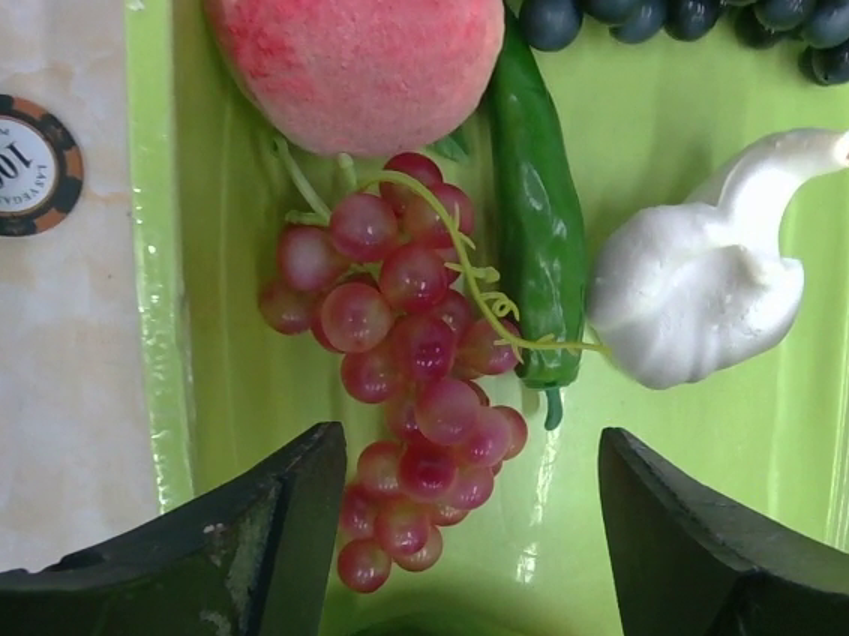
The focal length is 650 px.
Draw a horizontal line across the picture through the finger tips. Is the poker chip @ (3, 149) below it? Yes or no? No
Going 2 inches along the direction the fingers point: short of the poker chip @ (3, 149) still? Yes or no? Yes
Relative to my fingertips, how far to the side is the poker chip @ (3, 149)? 13.3 centimetres to the left
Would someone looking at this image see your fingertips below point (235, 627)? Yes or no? No
